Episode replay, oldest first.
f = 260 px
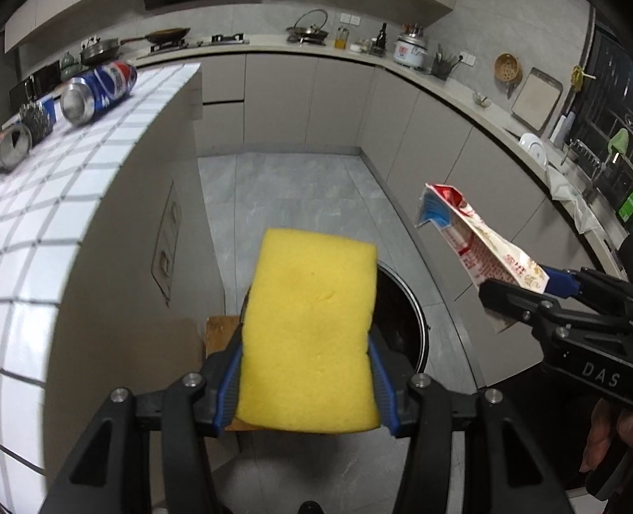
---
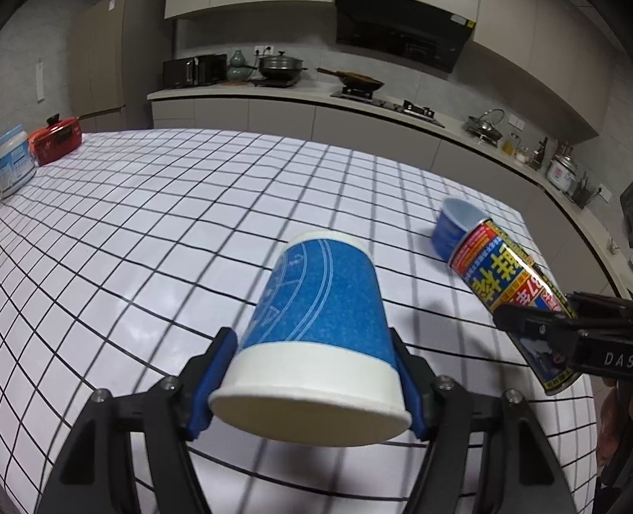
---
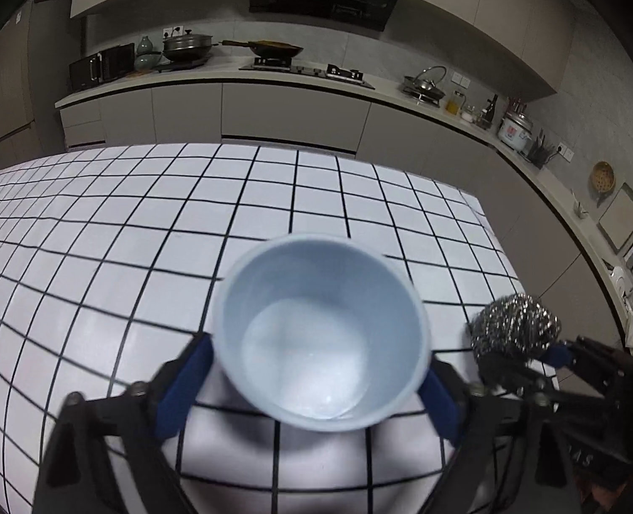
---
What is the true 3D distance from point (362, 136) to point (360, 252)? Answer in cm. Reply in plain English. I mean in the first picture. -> Looks like 191.9 centimetres.
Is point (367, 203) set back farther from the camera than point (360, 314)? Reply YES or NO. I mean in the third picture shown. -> YES
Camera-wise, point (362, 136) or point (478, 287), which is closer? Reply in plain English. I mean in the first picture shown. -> Point (478, 287), I think.
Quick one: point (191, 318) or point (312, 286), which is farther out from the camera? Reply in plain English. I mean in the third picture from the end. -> I'd go with point (191, 318).
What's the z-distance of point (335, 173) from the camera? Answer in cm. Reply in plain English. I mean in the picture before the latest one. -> The depth is 38.1 centimetres.
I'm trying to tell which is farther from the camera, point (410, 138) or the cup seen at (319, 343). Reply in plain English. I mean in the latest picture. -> It would be point (410, 138).
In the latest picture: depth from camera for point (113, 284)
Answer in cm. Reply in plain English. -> I'd estimate 13.2 centimetres.
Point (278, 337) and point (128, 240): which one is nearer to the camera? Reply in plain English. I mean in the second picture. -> Point (278, 337) is nearer the lens.
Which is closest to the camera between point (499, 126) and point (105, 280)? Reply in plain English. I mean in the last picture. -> Closer: point (105, 280)
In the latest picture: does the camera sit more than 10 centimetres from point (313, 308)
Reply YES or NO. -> YES
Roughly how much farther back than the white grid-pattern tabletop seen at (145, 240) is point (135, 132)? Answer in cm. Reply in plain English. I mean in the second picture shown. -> The gap is 26.2 centimetres.
